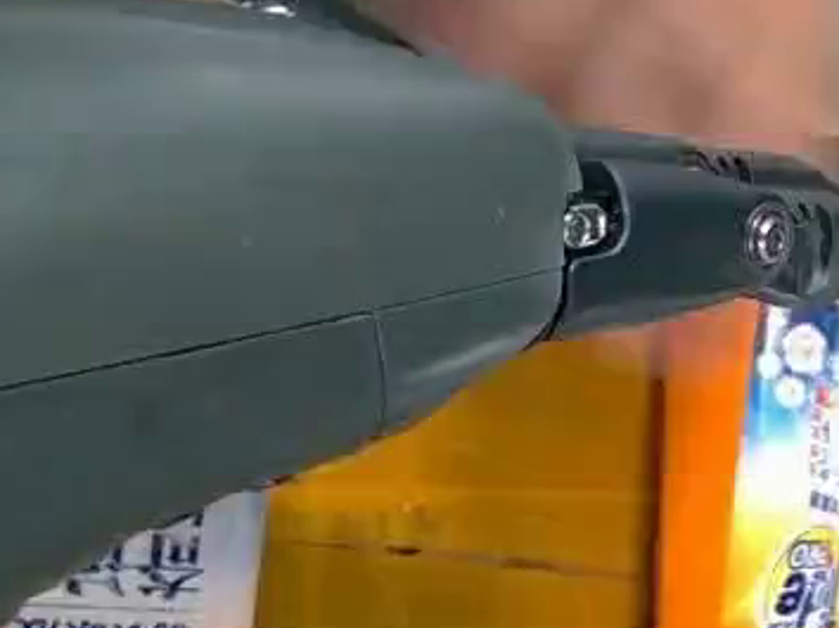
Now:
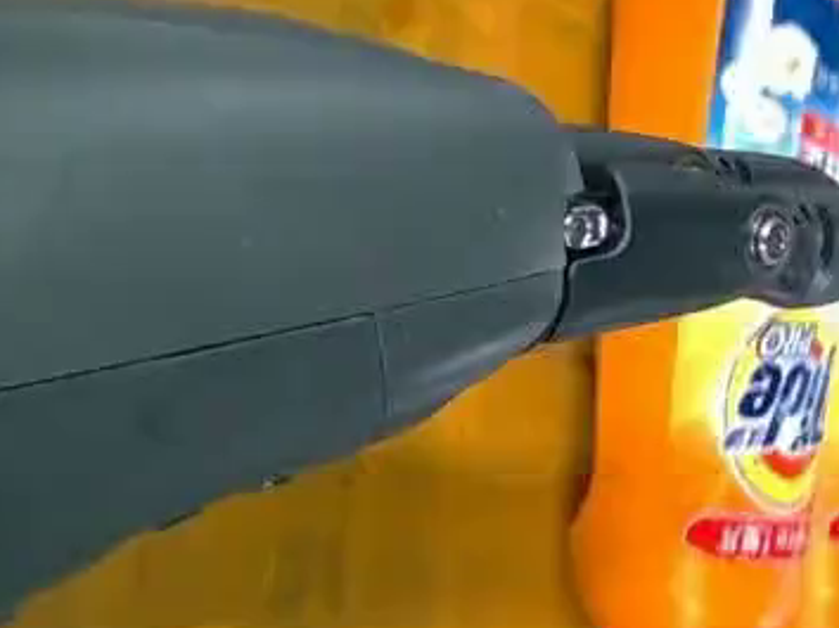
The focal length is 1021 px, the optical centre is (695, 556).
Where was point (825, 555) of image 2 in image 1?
out of view
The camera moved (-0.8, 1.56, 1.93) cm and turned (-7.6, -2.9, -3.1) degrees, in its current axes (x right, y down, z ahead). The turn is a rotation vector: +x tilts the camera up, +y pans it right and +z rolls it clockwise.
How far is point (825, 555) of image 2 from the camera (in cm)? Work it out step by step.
Same point in image 1: out of view, so can't triangulate
Depth ≈ 34.9 cm
